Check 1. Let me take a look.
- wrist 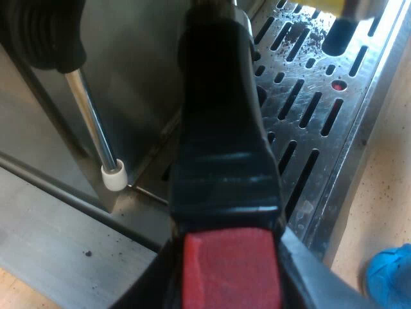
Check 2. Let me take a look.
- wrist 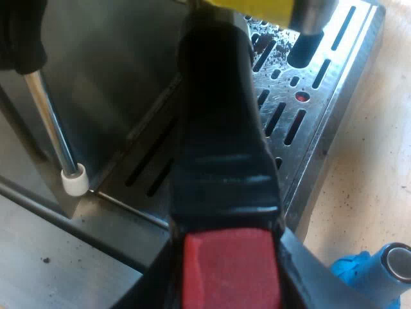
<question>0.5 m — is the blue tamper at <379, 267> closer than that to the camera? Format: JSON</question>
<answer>{"result": true}</answer>
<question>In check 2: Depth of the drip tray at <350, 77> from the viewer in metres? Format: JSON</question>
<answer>{"result_m": 0.312}</answer>
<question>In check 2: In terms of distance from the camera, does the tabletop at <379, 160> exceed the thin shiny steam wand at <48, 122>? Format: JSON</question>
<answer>{"result": true}</answer>
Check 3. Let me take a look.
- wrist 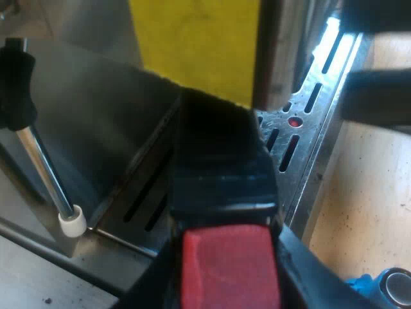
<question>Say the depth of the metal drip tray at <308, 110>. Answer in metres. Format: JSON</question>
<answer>{"result_m": 0.311}</answer>
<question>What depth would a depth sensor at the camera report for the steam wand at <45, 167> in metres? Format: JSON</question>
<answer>{"result_m": 0.179}</answer>
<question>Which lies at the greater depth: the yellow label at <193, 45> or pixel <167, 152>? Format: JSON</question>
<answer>{"result": "pixel <167, 152>"}</answer>
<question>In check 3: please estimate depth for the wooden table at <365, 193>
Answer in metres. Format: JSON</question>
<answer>{"result_m": 0.331}</answer>
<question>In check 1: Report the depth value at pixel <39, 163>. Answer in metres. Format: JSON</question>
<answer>{"result_m": 0.246}</answer>
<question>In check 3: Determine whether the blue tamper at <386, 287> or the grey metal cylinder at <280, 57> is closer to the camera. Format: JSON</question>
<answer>{"result": "grey metal cylinder"}</answer>
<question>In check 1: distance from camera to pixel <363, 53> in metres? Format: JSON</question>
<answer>{"result_m": 0.308}</answer>
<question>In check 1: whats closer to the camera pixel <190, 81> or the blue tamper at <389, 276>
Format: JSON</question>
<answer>{"result": "pixel <190, 81>"}</answer>
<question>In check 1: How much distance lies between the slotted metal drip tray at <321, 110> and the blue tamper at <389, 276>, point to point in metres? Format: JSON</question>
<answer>{"result_m": 0.119}</answer>
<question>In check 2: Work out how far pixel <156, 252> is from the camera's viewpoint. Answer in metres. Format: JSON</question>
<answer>{"result_m": 0.098}</answer>
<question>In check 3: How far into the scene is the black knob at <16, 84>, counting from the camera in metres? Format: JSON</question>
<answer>{"result_m": 0.143}</answer>
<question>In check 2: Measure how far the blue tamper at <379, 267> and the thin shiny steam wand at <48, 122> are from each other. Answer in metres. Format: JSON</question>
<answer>{"result_m": 0.189}</answer>
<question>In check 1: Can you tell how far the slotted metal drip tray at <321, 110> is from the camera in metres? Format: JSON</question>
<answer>{"result_m": 0.279}</answer>
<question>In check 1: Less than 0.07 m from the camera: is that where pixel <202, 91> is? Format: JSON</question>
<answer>{"result": false}</answer>
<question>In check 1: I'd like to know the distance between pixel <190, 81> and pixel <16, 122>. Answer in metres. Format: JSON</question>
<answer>{"result_m": 0.136}</answer>
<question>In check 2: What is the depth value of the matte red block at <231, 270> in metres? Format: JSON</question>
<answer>{"result_m": 0.085}</answer>
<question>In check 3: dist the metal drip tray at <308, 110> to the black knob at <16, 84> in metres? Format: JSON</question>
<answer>{"result_m": 0.225}</answer>
